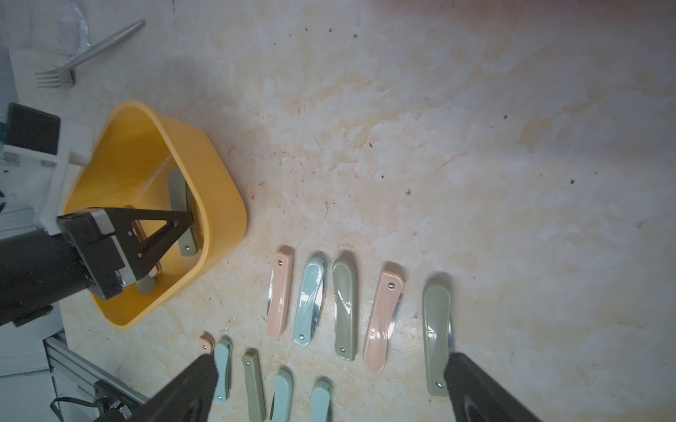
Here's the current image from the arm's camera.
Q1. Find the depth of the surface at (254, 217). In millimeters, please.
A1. About 265 millimeters

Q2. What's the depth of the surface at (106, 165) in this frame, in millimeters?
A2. About 264 millimeters

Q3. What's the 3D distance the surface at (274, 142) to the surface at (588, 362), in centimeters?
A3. About 31.0 centimeters

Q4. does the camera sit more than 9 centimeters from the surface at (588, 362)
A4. Yes

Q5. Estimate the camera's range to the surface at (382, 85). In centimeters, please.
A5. About 19.5 centimeters

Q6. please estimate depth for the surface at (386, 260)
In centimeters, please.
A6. About 21.8 centimeters

